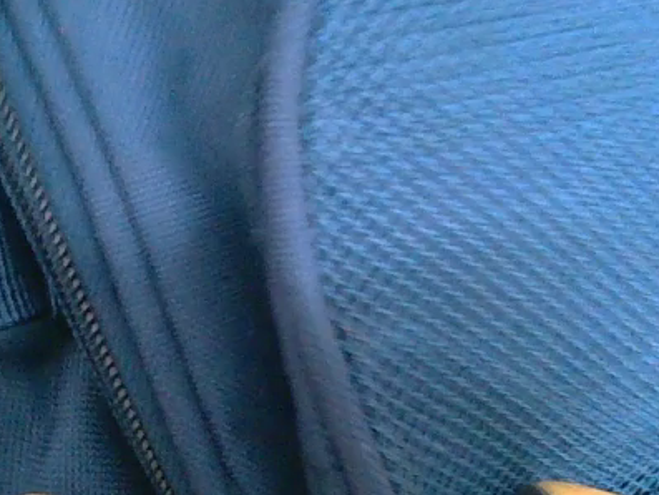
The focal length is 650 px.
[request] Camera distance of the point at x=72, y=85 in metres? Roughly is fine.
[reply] 0.08 m
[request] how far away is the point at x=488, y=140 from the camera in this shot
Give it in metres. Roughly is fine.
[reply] 0.09 m
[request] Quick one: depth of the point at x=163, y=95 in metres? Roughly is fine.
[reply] 0.09 m
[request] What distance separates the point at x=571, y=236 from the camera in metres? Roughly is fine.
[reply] 0.09 m
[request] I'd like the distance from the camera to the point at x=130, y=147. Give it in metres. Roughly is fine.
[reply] 0.09 m
